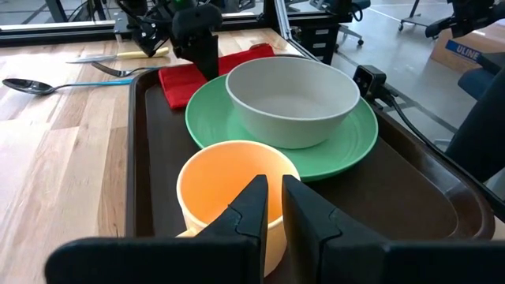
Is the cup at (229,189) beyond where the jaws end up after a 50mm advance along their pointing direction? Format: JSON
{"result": true}
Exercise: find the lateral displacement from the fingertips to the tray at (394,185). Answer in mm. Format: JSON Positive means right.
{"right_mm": 157}
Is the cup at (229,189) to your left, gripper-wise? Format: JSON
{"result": true}
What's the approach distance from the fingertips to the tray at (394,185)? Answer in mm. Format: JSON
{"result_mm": 171}
